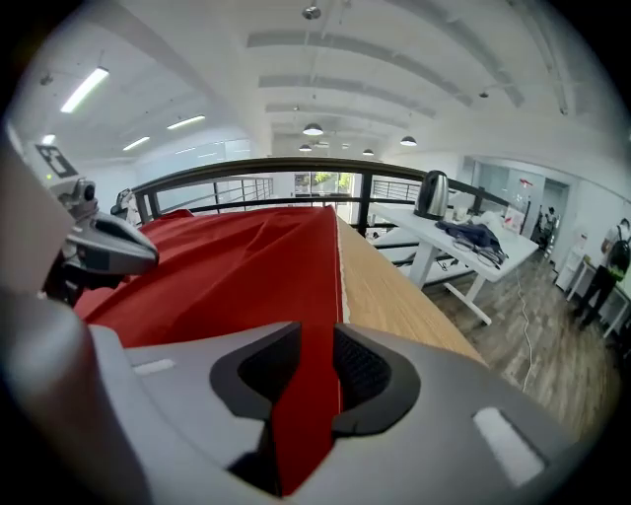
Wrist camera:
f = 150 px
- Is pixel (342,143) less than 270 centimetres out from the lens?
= no
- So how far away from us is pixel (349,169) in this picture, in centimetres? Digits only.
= 79.3
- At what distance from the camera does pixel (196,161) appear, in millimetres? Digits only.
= 3970
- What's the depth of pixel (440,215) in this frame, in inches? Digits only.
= 22.1
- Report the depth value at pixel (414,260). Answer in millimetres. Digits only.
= 591
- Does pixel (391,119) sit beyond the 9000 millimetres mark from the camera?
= no
